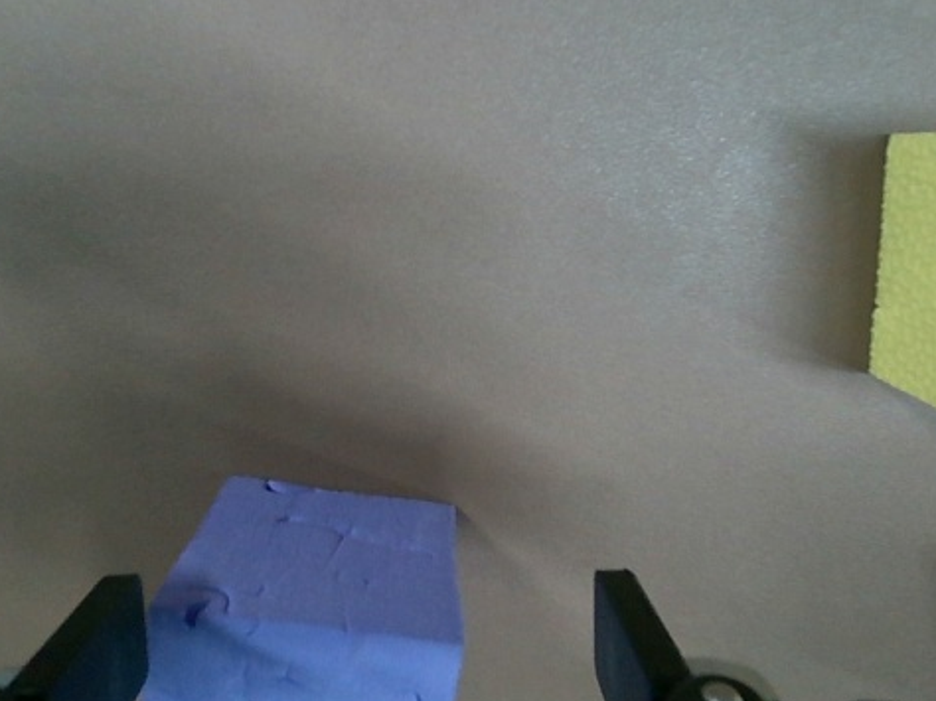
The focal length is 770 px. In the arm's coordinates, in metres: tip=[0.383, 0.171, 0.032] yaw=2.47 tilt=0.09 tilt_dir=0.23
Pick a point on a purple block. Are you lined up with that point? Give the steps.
Purple block: at (318, 626)
Where the gripper would land: (370, 581)
Offset right in the picture ≈ -0.008 m
Offset up in the picture ≈ 0.000 m
Picture right, in the arm's axes = (cos(yaw), sin(yaw)) = (cos(2.47), sin(2.47)) = (-0.783, 0.622)
Picture up, in the arm's axes = (-sin(yaw), cos(yaw)) = (-0.622, -0.783)
Move = offset right · picture right + offset up · picture up = -0.008 · (-0.783, 0.622) + 0.000 · (-0.622, -0.783) = (0.006, -0.005) m
Target = tip + move = (0.383, 0.171) + (0.006, -0.005) = (0.389, 0.166) m
Length of the move = √(0.006² + (-0.005)²) = 0.008 m
Lined up (within 0.02 m)? 0.008 < 0.02, so yes
